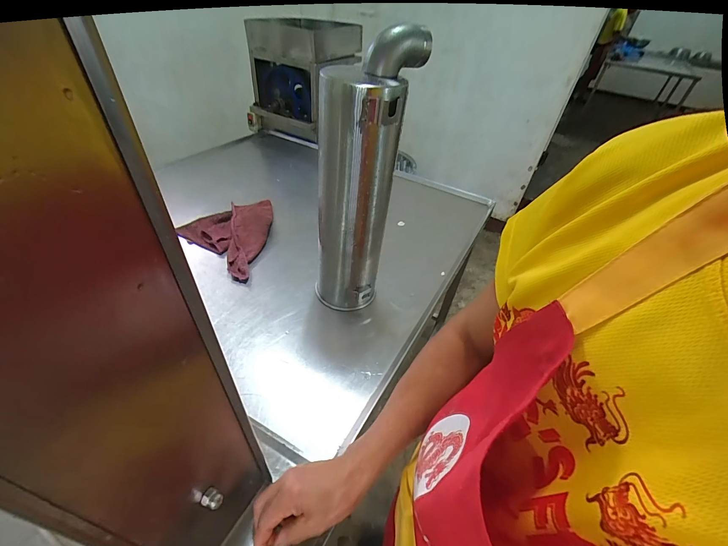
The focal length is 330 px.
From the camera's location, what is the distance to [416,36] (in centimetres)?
48.8

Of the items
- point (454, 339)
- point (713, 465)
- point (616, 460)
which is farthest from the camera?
point (454, 339)

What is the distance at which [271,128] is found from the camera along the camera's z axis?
1.504 m

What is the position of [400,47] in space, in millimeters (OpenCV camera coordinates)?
(56, -341, 493)

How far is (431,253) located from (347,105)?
26.46 inches

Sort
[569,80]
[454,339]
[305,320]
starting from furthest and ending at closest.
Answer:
1. [569,80]
2. [305,320]
3. [454,339]

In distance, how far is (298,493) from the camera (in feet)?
1.238

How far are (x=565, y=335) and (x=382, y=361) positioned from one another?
495mm

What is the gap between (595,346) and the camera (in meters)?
0.179

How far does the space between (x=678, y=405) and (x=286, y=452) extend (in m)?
0.492

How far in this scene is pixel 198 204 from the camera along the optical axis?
4.234 ft

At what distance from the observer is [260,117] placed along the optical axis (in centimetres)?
147.1

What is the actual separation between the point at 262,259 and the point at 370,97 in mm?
525

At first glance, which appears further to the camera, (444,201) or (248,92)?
(248,92)

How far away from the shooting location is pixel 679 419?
0.454 ft

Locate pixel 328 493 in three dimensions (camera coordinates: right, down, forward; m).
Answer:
(-0.041, 0.256, 0.377)

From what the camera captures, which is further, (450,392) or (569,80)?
(569,80)

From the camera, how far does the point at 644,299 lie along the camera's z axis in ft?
0.532

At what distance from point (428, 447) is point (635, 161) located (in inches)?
11.53

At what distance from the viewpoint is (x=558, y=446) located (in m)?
0.201

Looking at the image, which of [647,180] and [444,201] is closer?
[647,180]

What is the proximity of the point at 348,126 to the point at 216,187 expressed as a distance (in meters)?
0.953

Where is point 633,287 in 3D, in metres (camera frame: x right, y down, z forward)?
(0.138, 0.007, 0.167)
